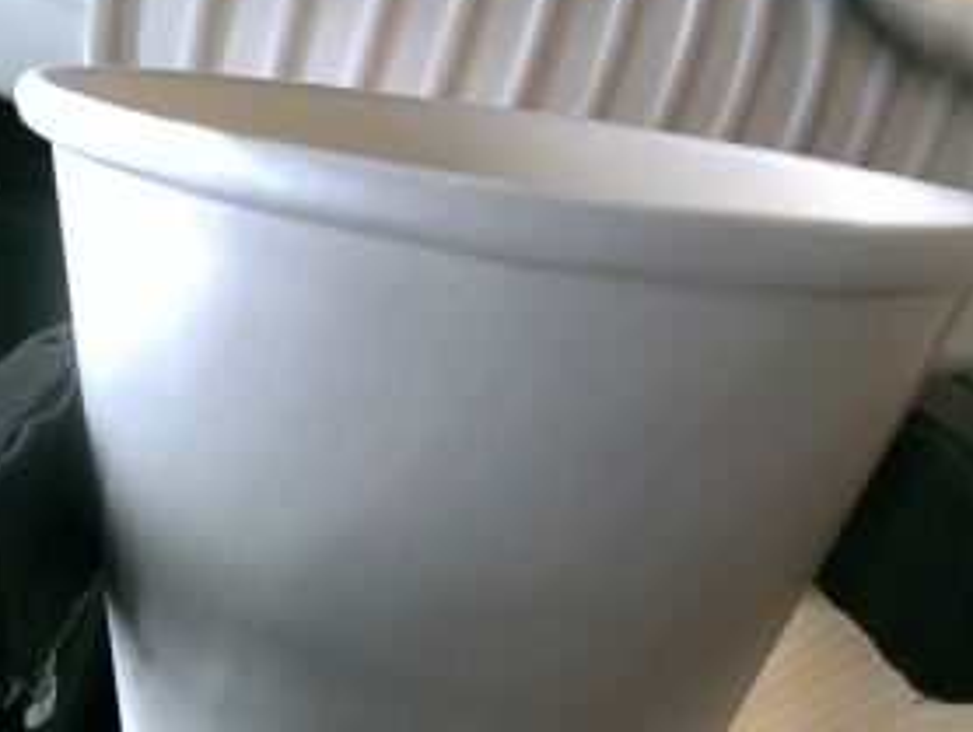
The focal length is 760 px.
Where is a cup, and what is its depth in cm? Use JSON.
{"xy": [512, 418], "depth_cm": 5.0}
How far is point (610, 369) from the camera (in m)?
0.048
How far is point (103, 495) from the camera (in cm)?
7.3
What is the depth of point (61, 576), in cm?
7.5
